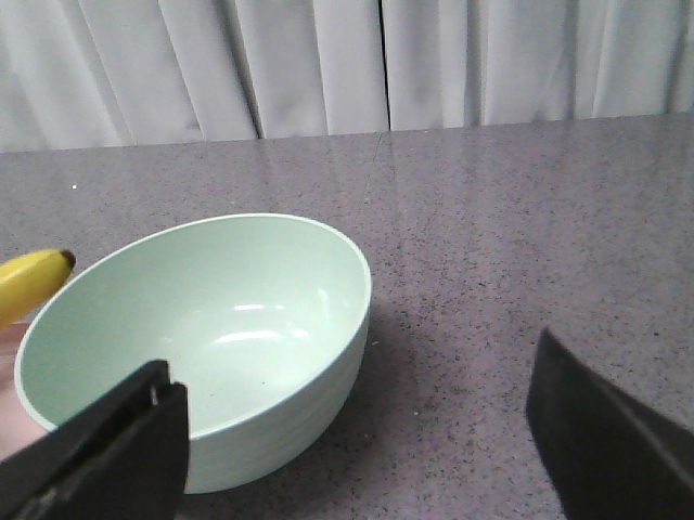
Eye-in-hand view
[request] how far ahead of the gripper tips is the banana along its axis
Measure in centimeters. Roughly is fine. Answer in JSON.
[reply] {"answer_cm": 28}
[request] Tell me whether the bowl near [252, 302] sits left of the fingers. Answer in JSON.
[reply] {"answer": true}
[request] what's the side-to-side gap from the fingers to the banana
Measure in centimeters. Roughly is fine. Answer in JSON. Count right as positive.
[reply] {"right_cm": -24}
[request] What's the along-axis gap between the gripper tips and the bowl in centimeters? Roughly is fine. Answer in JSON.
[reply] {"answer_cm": 27}
